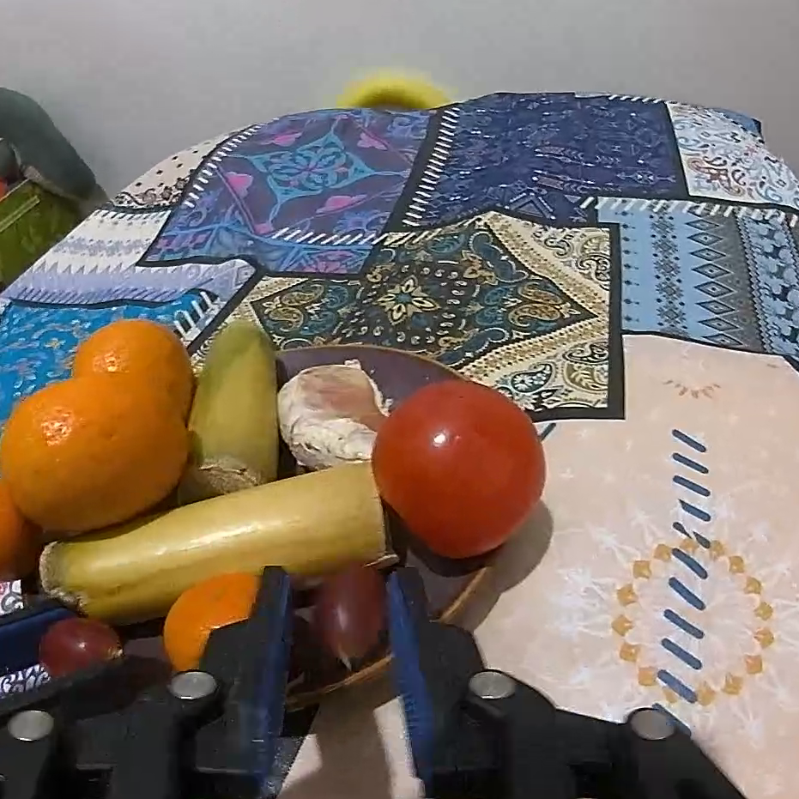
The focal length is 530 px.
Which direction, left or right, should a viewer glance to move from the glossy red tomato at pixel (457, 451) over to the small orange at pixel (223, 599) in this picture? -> left
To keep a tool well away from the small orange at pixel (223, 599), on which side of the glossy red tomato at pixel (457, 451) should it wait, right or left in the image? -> right
